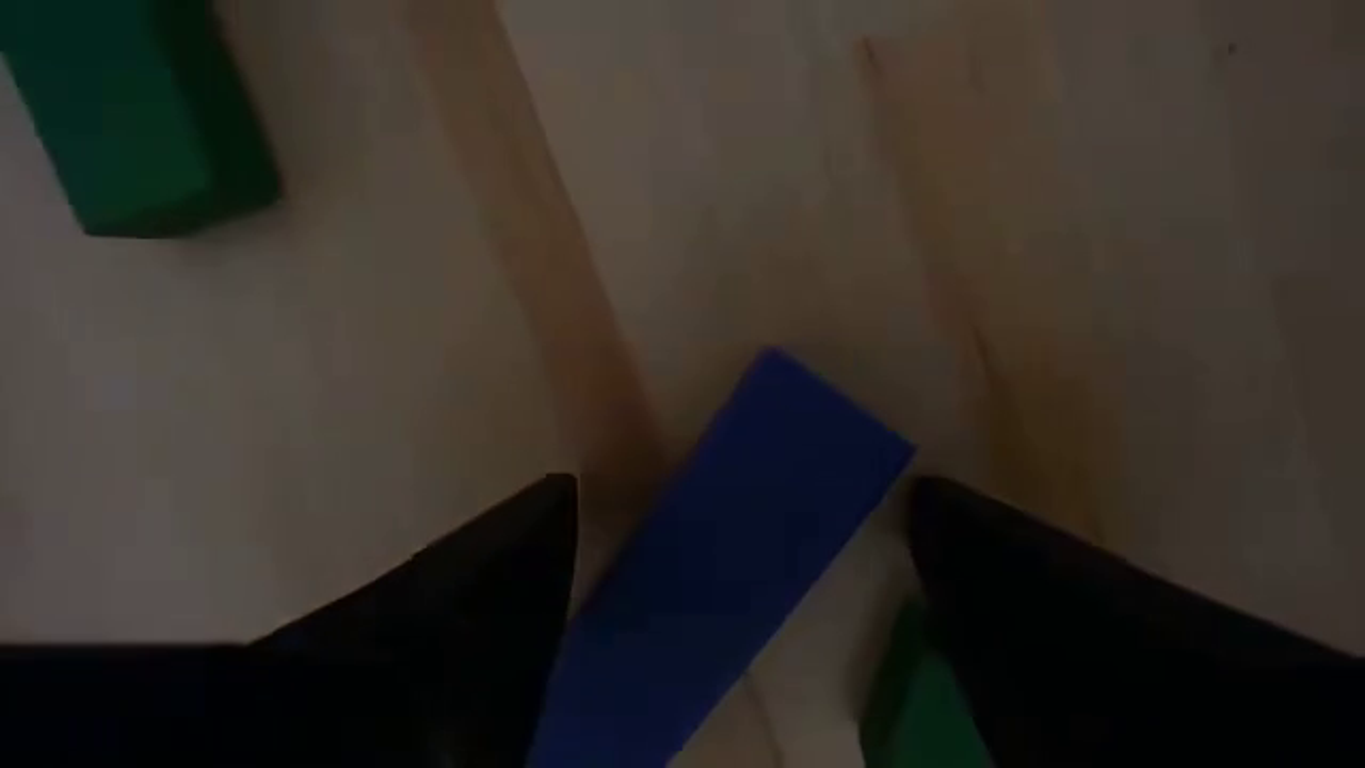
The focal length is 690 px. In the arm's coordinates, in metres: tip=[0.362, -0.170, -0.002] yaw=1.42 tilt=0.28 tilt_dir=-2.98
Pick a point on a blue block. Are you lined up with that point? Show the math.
Blue block: pixel (715, 566)
Where the gripper would land: (751, 510)
Error right in the picture ~ -0.004 m
Error up in the picture ~ -0.005 m
Picture right, in the arm's axes = (cos(yaw), sin(yaw)) = (cos(1.42), sin(1.42)) = (0.150, 0.989)
Picture up, in the arm's axes = (-sin(yaw), cos(yaw)) = (-0.989, 0.150)
Move = error right * picture right + error up * picture up = -0.004 * (0.150, 0.989) + (-0.005) * (-0.989, 0.150) = (0.004, -0.005) m
New position = tip + move = (0.362, -0.170) + (0.004, -0.005) = (0.366, -0.175) m
Distance to move = sqrt(0.004**2 + (-0.005)**2) = 0.006 m
Lined up (within 0.02 m)? 0.006 < 0.02, so yes
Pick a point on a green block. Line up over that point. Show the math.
Green block: pixel (139, 129)
Where the gripper would land: (751, 510)
Error right in the picture ~ -0.085 m
Error up in the picture ~ 0.057 m
Picture right, in the arm's axes = (cos(yaw), sin(yaw)) = (cos(1.42), sin(1.42)) = (0.150, 0.989)
Picture up, in the arm's axes = (-sin(yaw), cos(yaw)) = (-0.989, 0.150)
Move = error right * picture right + error up * picture up = -0.085 * (0.150, 0.989) + 0.057 * (-0.989, 0.150) = (-0.069, -0.076) m
New position = tip + move = (0.362, -0.170) + (-0.069, -0.076) = (0.293, -0.246) m
Distance to move = sqrt((-0.069)**2 + (-0.076)**2) = 0.103 m
Already lined up (within 0.02 m)? 0.103 >= 0.02, so no
